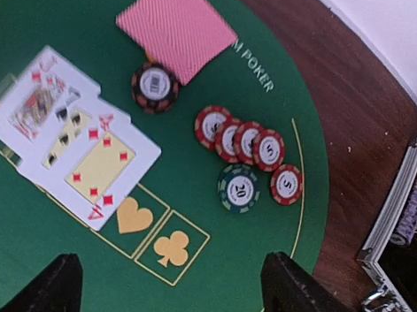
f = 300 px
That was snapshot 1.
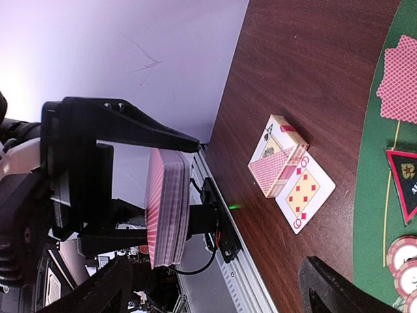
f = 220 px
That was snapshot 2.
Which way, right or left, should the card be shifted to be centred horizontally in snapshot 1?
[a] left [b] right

[b]

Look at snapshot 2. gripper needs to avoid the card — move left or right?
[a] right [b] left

[b]

